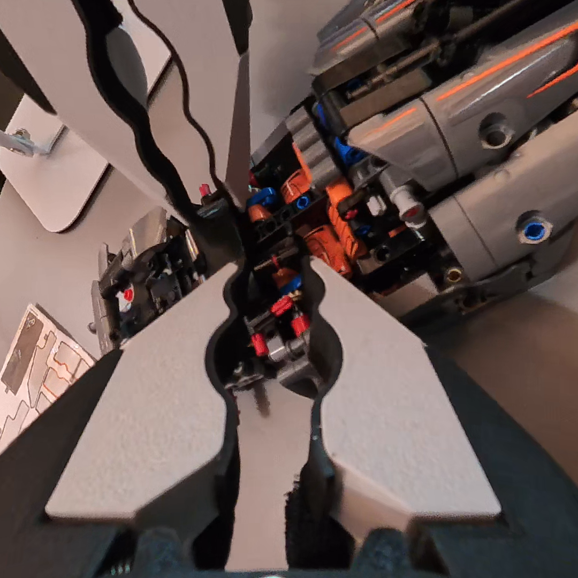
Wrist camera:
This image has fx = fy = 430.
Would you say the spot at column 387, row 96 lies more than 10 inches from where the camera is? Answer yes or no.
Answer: no
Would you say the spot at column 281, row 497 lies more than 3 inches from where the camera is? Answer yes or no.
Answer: yes
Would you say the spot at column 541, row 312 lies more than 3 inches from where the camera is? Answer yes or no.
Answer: yes
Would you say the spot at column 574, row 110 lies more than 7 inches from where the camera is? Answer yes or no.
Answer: no
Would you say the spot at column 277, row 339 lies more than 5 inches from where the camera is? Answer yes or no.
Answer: yes
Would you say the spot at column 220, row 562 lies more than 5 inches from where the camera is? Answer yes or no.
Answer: yes
